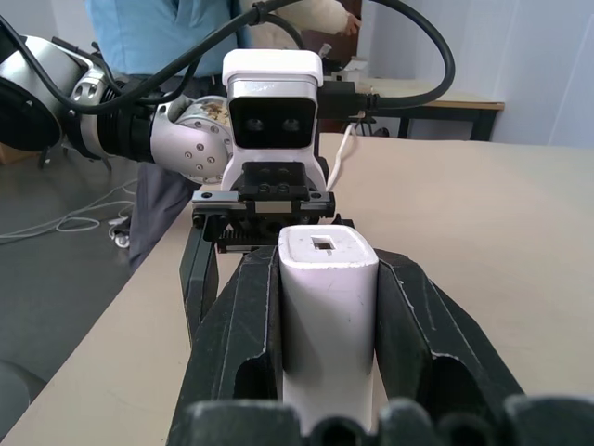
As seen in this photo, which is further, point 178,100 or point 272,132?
point 178,100

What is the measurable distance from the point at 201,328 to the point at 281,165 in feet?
0.451

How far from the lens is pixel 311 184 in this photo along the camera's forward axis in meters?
0.197

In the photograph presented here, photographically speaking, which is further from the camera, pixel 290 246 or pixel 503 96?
pixel 503 96

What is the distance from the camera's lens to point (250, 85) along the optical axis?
0.504 ft

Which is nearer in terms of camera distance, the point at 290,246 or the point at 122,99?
the point at 290,246

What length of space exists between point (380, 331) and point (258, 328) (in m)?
0.032

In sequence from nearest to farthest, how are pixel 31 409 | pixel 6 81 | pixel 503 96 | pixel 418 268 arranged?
pixel 418 268 < pixel 31 409 < pixel 6 81 < pixel 503 96

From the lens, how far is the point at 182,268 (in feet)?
0.507

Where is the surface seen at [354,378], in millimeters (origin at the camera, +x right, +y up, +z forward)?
(15, -37, 84)

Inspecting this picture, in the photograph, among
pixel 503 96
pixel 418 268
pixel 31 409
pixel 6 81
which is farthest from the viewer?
pixel 503 96

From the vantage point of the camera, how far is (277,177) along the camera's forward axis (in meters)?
0.181

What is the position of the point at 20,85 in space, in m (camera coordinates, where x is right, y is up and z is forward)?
(-0.172, 0.087, 0.220)

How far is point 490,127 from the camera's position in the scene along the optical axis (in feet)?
3.518

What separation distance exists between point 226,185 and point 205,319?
0.148 meters

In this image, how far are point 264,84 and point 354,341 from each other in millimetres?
117

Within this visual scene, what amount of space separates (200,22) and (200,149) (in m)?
0.692

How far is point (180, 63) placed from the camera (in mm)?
186

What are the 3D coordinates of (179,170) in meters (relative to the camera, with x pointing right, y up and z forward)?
(-0.087, 0.040, 0.276)

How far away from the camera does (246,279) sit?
0.075 m

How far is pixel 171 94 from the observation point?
242 mm

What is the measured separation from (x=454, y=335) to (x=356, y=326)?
0.076 feet

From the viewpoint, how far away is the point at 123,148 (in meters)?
0.262
